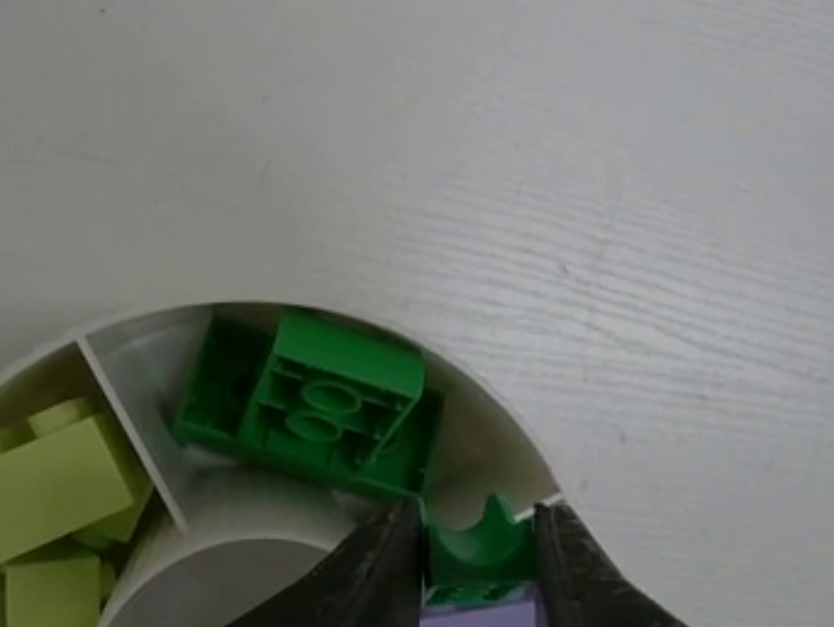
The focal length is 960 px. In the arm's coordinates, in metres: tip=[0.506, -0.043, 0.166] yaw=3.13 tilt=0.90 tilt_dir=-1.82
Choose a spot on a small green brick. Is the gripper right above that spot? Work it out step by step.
Small green brick: pixel (481, 547)
Where the gripper would land: (472, 522)
Gap right in the image ≈ -0.001 m
Gap up in the image ≈ -0.002 m
Image right, in the arm's axes = (cos(yaw), sin(yaw)) = (cos(3.13), sin(3.13)) = (-1.000, 0.012)
Image up, in the arm's axes = (-sin(yaw), cos(yaw)) = (-0.012, -1.000)
Move = gap right × image right + gap up × image up = -0.001 × (-1.000, 0.012) + (-0.002) × (-0.012, -1.000) = (0.001, 0.002) m
New position = tip + move = (0.506, -0.043) + (0.001, 0.002) = (0.507, -0.041) m
Length of the move = √(0.001² + 0.002²) = 0.002 m
Lined up (within 0.02 m)? 0.002 < 0.02, so yes
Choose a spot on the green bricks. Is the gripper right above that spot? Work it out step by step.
Green bricks: pixel (308, 401)
Where the gripper would land: (472, 522)
Gap right in the image ≈ -0.020 m
Gap up in the image ≈ 0.019 m
Image right, in the arm's axes = (cos(yaw), sin(yaw)) = (cos(3.13), sin(3.13)) = (-1.000, 0.012)
Image up, in the arm's axes = (-sin(yaw), cos(yaw)) = (-0.012, -1.000)
Move = gap right × image right + gap up × image up = -0.020 × (-1.000, 0.012) + 0.019 × (-0.012, -1.000) = (0.020, -0.019) m
New position = tip + move = (0.506, -0.043) + (0.020, -0.019) = (0.526, -0.062) m
Length of the move = √(0.020² + (-0.019)²) = 0.028 m
Lined up (within 0.02 m)? 0.028 ≥ 0.02, so no
